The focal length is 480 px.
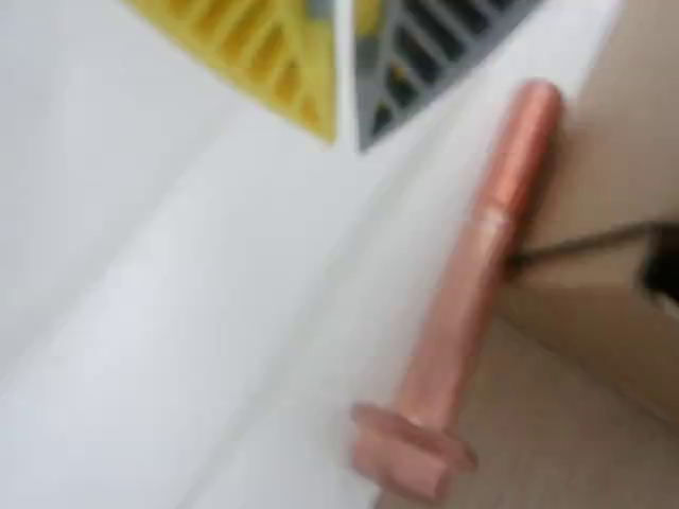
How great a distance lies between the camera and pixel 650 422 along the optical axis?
4.99 inches

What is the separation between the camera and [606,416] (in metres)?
0.130
